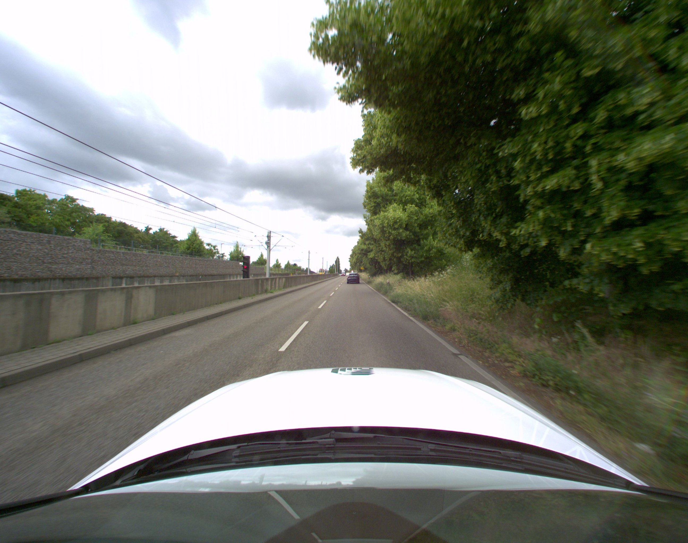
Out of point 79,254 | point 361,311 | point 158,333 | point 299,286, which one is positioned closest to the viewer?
point 158,333

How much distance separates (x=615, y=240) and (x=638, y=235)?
0.17m

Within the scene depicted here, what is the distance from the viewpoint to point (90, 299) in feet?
18.8

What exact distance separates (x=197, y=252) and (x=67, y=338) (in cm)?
3619

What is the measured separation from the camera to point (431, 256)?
16.4m

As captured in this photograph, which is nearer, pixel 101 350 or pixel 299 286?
pixel 101 350

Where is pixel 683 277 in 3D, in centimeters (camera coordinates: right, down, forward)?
(336, 7, 258)

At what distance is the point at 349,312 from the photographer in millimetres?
10059

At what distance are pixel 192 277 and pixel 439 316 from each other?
2358 cm

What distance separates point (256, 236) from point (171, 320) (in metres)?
26.4

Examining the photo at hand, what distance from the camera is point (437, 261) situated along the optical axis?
16569 millimetres

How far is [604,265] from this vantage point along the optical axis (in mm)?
3147

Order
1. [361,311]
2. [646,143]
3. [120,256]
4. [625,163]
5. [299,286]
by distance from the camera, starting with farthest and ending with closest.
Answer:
[299,286] > [120,256] > [361,311] > [625,163] > [646,143]

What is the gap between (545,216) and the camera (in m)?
3.46

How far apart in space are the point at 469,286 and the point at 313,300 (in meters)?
8.10

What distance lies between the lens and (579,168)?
2937 millimetres

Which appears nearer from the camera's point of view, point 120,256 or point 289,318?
point 289,318

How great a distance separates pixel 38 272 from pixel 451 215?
18821 millimetres

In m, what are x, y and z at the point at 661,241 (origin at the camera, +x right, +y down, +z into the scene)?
(2.91, -0.26, 2.40)

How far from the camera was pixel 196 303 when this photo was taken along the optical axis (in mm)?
9754

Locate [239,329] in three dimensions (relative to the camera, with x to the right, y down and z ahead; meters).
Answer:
(-3.02, 1.62, 7.10)

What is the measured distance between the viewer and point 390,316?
28.8 ft

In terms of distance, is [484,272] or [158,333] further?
[158,333]
